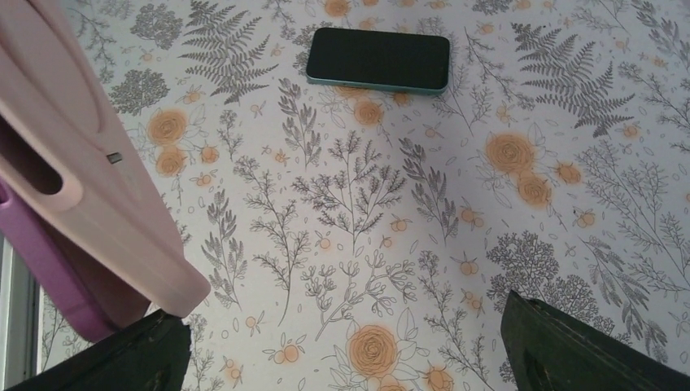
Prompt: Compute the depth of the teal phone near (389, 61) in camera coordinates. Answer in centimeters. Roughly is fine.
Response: 36 cm

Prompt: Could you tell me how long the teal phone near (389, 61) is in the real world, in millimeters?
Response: 146 mm

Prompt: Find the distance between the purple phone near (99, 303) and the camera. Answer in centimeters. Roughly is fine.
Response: 8 cm

